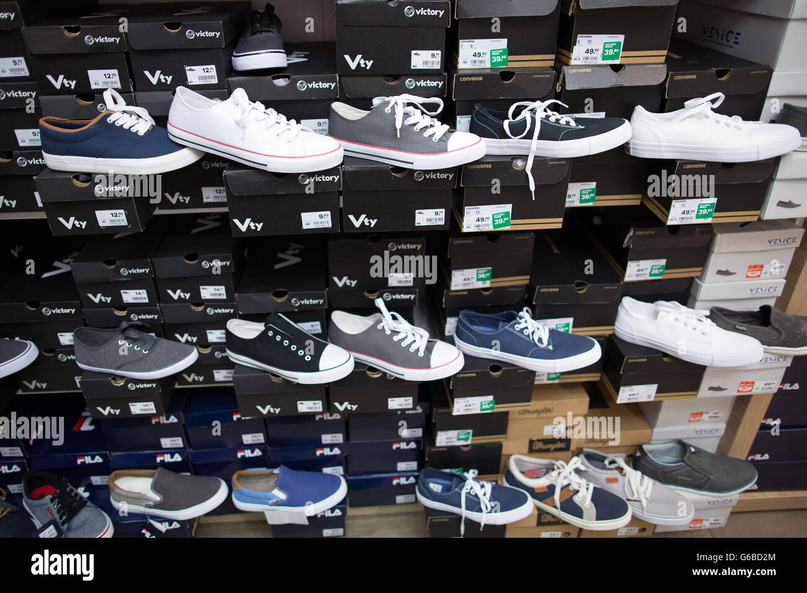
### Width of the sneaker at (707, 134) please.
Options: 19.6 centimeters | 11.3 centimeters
11.3 centimeters

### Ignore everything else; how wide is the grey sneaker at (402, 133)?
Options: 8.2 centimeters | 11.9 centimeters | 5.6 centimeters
11.9 centimeters

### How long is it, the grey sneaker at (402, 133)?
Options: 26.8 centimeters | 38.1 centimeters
26.8 centimeters

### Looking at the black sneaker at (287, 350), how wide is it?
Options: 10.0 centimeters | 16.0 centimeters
10.0 centimeters

